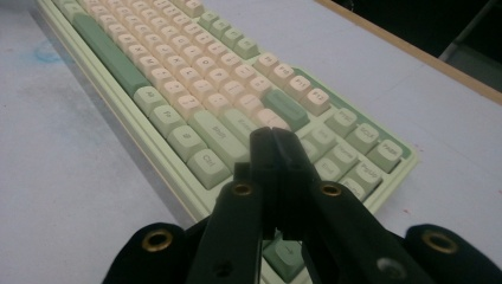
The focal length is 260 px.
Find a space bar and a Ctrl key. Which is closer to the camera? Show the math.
Space bar: at (121, 68), depth ≈ 19.7 cm
Ctrl key: at (210, 169), depth ≈ 15.1 cm
Depths: 15.1 < 19.7
Answer: Ctrl key
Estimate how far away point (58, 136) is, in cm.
17.9
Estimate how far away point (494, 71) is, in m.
1.241
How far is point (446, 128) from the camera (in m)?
0.275
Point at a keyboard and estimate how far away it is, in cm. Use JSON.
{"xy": [194, 86], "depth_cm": 19.4}
